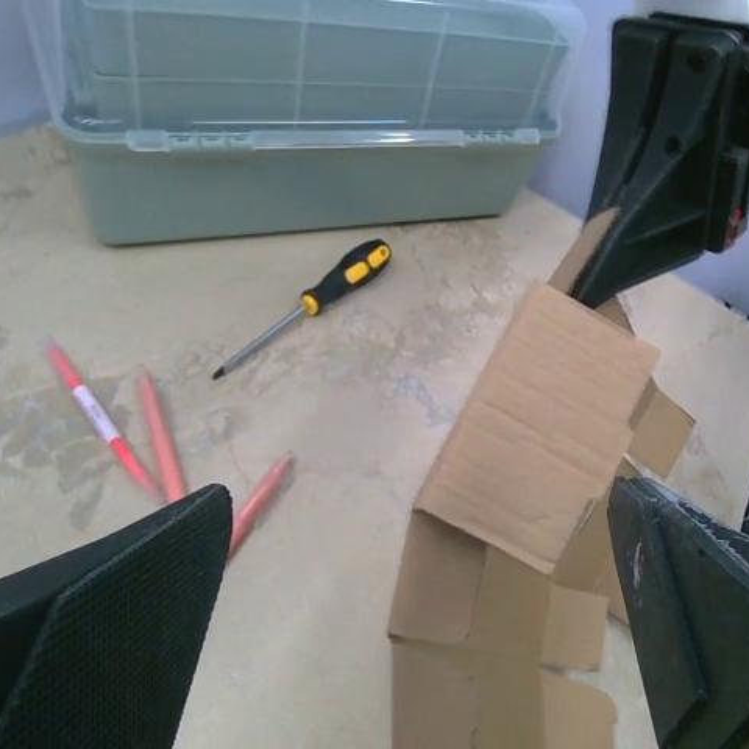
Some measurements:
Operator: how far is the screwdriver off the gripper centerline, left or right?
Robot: left 0.075m
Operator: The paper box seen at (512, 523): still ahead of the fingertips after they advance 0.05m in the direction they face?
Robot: no
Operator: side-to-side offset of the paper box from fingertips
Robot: right 0.023m
